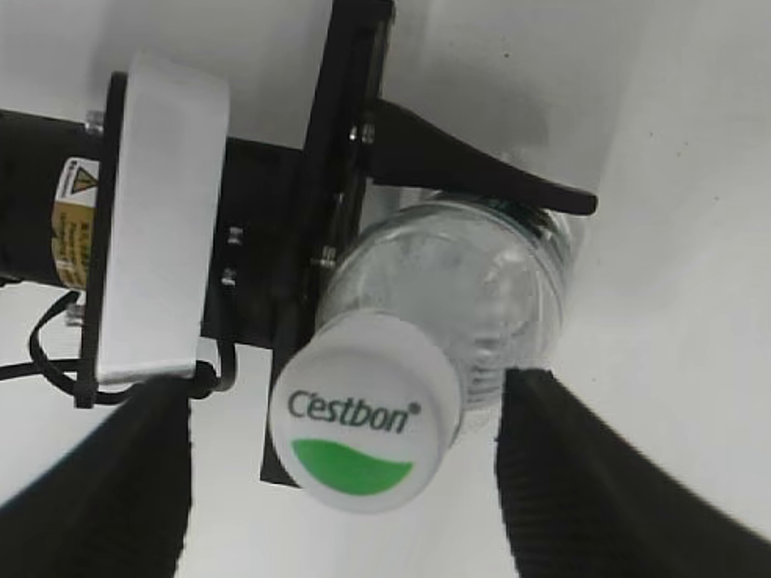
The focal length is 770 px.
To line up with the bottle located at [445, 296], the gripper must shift right.
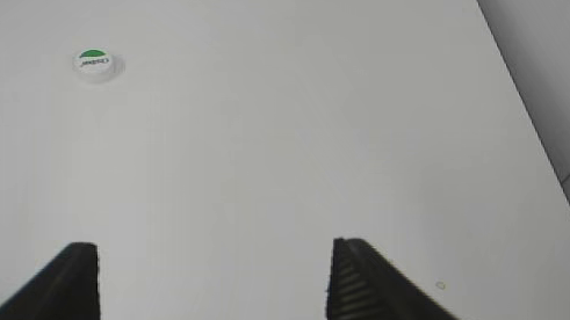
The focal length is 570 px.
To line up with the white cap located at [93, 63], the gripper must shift left.
